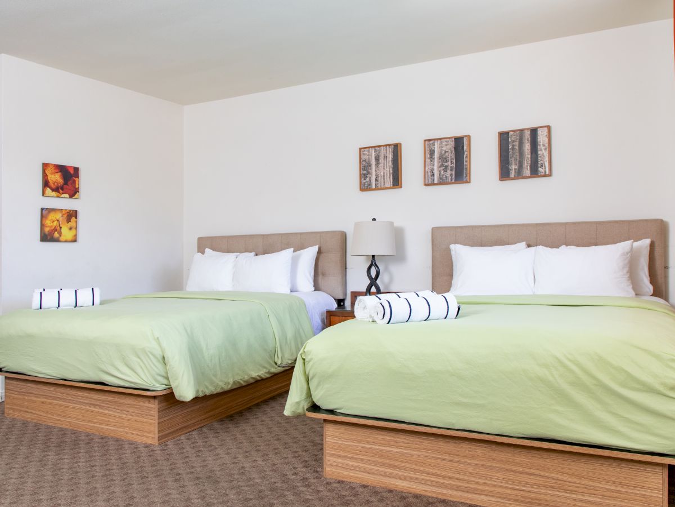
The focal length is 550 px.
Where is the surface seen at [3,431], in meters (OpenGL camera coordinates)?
(-1.86, -0.99, -3.05)

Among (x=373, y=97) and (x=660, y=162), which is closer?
(x=660, y=162)

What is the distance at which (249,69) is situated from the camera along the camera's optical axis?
4527 millimetres

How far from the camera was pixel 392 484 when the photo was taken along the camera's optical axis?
2191 mm

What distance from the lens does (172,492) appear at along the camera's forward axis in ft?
7.34

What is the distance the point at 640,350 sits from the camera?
182 centimetres

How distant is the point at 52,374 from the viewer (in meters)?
3.02

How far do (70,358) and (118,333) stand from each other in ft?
1.19

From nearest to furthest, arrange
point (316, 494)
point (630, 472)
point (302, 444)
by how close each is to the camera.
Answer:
point (630, 472), point (316, 494), point (302, 444)

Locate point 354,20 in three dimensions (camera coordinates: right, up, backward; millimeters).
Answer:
(109, 1522, -3586)

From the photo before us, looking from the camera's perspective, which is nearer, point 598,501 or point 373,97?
point 598,501

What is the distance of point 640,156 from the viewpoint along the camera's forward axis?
373 cm

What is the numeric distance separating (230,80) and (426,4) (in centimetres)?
206

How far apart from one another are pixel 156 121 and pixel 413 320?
3.93 m

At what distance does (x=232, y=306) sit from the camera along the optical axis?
3.38 m

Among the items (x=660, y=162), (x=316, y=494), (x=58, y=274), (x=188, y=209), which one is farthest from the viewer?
(x=188, y=209)

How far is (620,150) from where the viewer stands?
378cm

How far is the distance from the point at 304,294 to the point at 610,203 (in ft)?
7.60

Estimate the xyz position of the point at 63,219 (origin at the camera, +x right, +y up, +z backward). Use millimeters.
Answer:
(-2202, 273, -4402)

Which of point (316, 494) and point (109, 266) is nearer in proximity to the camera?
point (316, 494)

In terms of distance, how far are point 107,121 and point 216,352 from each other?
2.83 meters

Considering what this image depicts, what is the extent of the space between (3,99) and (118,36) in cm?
103

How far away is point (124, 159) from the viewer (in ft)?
16.3
